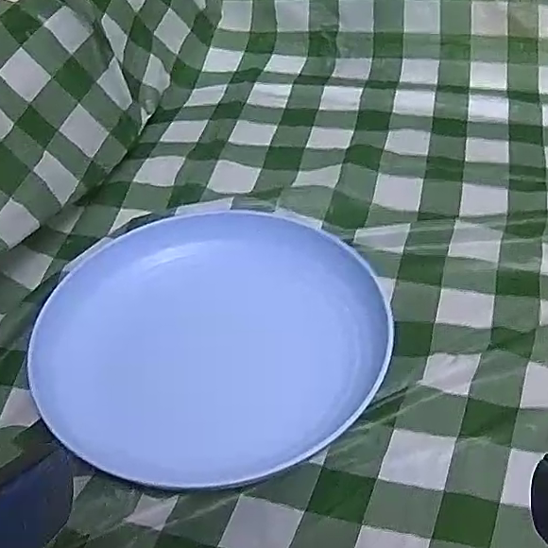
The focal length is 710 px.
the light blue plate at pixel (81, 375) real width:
20 cm
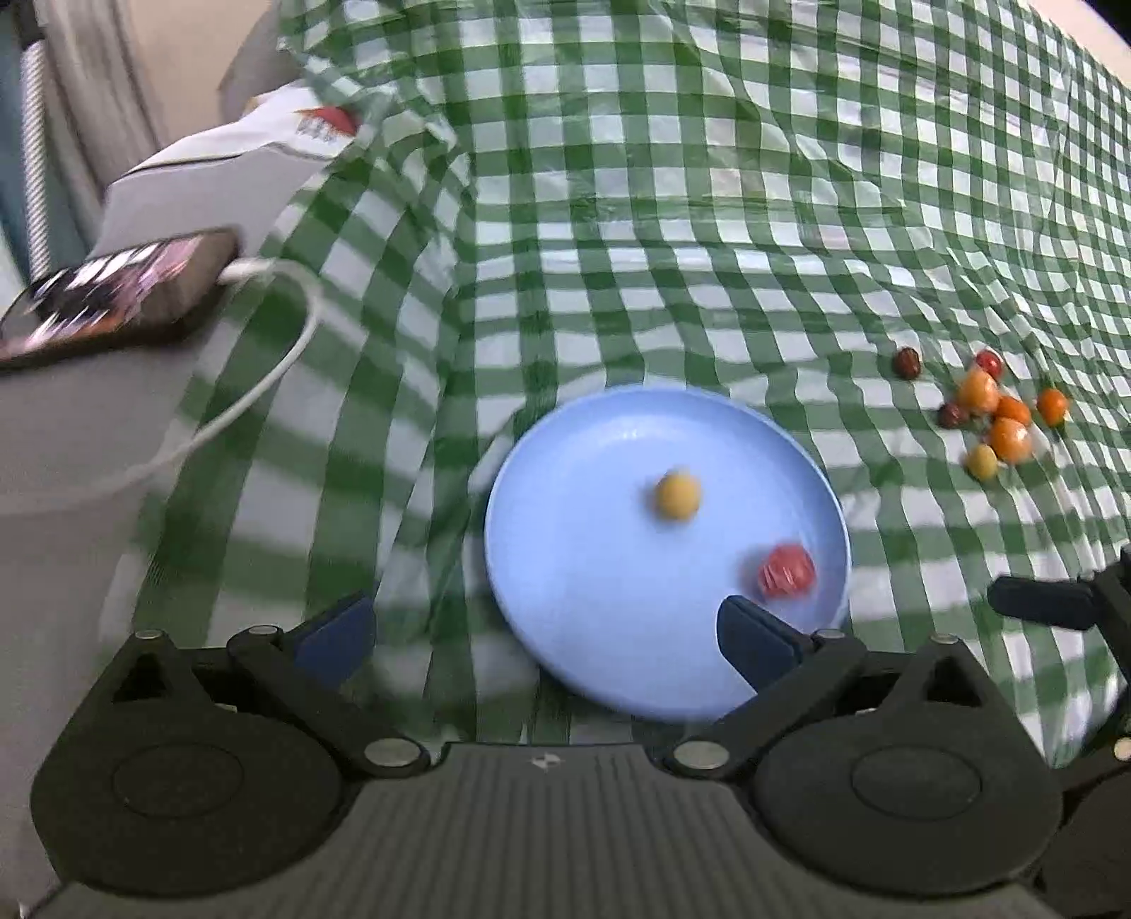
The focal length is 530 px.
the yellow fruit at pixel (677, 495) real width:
3 cm
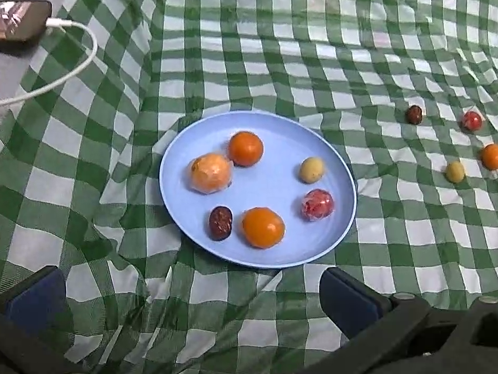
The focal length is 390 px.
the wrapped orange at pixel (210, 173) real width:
4 cm
